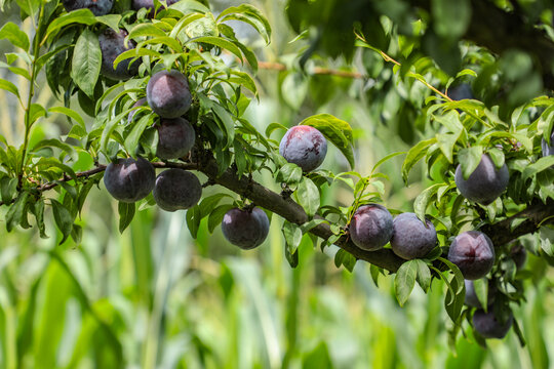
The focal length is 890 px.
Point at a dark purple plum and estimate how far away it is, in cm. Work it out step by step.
Pixel: (483, 181)
Opposite edges: (458, 189), (509, 174)
Span in pixels = sqrt((509 - 458)**2 + (189 - 174)**2) = 53 px
Physical span ~ 4.9 cm
Depth = focal length * physical span / span in pixels = 890 * 4.9 / 53 = 82.3 cm
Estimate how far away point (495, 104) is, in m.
0.73
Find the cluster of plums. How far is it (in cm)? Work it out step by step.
Pixel: (167, 149)
Opposite edges: (154, 199), (177, 71)
Span in pixels = sqrt((177 - 154)**2 + (199 - 71)**2) = 130 px
Physical span ~ 12.3 cm
Depth = focal length * physical span / span in pixels = 890 * 12.3 / 130 = 84.2 cm
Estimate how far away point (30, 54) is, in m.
0.89
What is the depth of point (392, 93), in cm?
129.9
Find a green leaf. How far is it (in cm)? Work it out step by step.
Pixel: (86, 63)
Opposite edges: (85, 92), (87, 30)
Span in pixels = sqrt((87 - 85)**2 + (92 - 30)**2) = 62 px
Physical span ~ 6.1 cm
Depth = focal length * physical span / span in pixels = 890 * 6.1 / 62 = 87.6 cm
